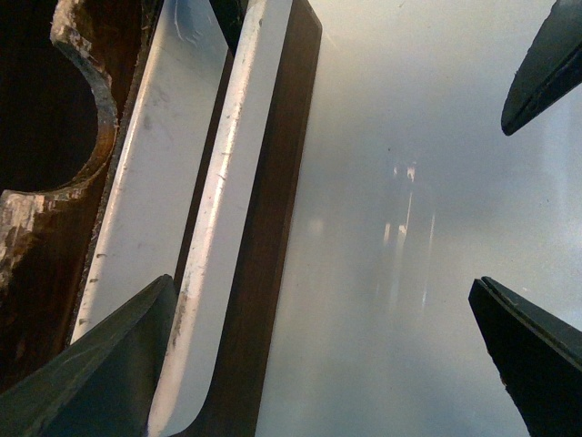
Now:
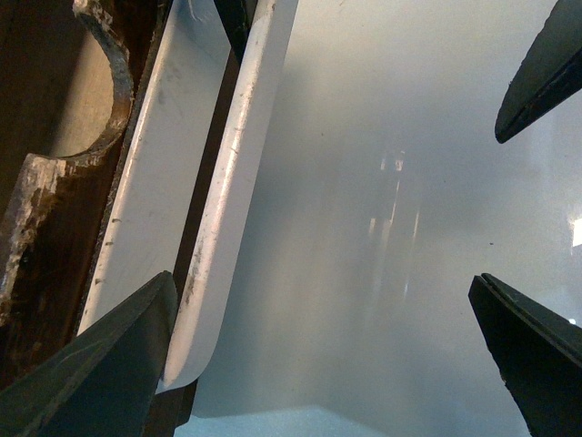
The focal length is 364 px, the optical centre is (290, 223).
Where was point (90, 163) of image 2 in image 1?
moved
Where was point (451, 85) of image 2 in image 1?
hidden
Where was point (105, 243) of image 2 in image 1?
moved
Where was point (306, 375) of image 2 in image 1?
[395, 407]
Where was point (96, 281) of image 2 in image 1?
moved
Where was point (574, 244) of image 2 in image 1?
out of view
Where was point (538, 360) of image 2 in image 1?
on the gripper
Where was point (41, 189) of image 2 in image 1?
moved
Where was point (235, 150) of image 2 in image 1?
moved
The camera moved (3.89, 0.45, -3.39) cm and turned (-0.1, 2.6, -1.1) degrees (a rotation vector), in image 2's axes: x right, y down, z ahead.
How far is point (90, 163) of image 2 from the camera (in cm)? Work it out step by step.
Match in image 1: it moved, so can't triangulate
Estimated depth ≈ 10.0 cm
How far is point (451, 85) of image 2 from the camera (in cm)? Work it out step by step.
Match in image 1: hidden, so can't triangulate
Estimated depth ≈ 26.1 cm
